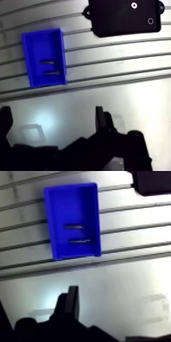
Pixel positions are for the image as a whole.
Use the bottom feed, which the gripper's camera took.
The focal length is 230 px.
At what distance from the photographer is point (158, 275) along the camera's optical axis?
1.822 ft

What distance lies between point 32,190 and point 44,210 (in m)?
0.054

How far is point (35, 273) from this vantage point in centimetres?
56.6

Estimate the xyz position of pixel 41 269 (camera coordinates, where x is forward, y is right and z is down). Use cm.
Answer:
(56.8, -11.2, 3.3)

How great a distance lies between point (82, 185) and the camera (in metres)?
0.415

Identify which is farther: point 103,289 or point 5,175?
point 103,289

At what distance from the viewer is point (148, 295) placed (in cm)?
57.7

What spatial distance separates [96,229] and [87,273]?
14.1 cm

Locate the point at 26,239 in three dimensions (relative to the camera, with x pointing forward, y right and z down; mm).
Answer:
(535, -141, -42)

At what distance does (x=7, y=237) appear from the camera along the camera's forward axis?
0.533 m

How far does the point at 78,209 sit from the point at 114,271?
0.571 ft

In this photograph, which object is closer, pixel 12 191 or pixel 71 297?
pixel 71 297

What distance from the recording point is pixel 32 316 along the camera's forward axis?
2.009ft

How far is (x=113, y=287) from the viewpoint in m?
0.570

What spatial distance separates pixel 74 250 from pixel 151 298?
0.246m

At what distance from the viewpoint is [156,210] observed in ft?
1.646

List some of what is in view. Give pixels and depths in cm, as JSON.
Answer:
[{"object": "black tray", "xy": [165, 178], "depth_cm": 46.7}, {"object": "blue bin", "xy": [70, 205], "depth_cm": 49.8}]

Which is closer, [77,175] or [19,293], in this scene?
[77,175]
